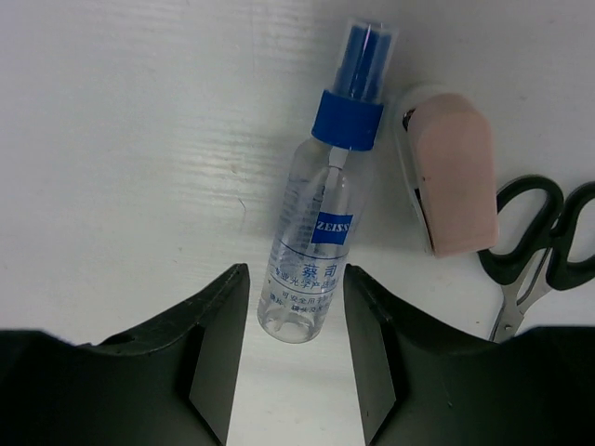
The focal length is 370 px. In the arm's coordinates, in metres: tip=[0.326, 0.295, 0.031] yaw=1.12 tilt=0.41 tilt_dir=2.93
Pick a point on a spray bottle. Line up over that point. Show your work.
Spray bottle: pixel (316, 232)
Spot straight below the gripper: (294, 272)
Error right in the picture ≈ 0.009 m
Error up in the picture ≈ 0.019 m
Picture right, in the arm's axes = (cos(yaw), sin(yaw)) = (cos(1.12), sin(1.12)) = (0.436, 0.900)
Picture up, in the arm's axes = (-sin(yaw), cos(yaw)) = (-0.900, 0.436)
Move = error right × picture right + error up × picture up = 0.009 × (0.436, 0.900) + 0.019 × (-0.900, 0.436) = (-0.013, 0.016) m
Goal = tip + move = (0.326, 0.295) + (-0.013, 0.016) = (0.313, 0.311) m
Distance to move = √((-0.013)² + 0.016²) = 0.021 m
Lined up before the move (within 0.02 m)? 0.021 ≥ 0.02, so no
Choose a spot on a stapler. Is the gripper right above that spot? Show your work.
Stapler: pixel (456, 186)
Spot straight below the gripper: (294, 272)
Error right in the picture ≈ 0.054 m
Error up in the picture ≈ 0.042 m
Picture right, in the arm's axes = (cos(yaw), sin(yaw)) = (cos(1.12), sin(1.12)) = (0.436, 0.900)
Picture up, in the arm's axes = (-sin(yaw), cos(yaw)) = (-0.900, 0.436)
Move = error right × picture right + error up × picture up = 0.054 × (0.436, 0.900) + 0.042 × (-0.900, 0.436) = (-0.014, 0.067) m
Goal = tip + move = (0.326, 0.295) + (-0.014, 0.067) = (0.312, 0.362) m
Distance to move = √((-0.014)² + 0.067²) = 0.068 m
Lined up (within 0.02 m)? 0.068 ≥ 0.02, so no
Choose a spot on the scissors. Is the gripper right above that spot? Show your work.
Scissors: pixel (539, 242)
Spot straight below the gripper: (294, 272)
Error right in the picture ≈ 0.104 m
Error up in the picture ≈ 0.006 m
Picture right, in the arm's axes = (cos(yaw), sin(yaw)) = (cos(1.12), sin(1.12)) = (0.436, 0.900)
Picture up, in the arm's axes = (-sin(yaw), cos(yaw)) = (-0.900, 0.436)
Move = error right × picture right + error up × picture up = 0.104 × (0.436, 0.900) + 0.006 × (-0.900, 0.436) = (0.040, 0.096) m
Goal = tip + move = (0.326, 0.295) + (0.040, 0.096) = (0.366, 0.391) m
Distance to move = √(0.040² + 0.096²) = 0.104 m
Lined up (within 0.02 m)? 0.104 ≥ 0.02, so no
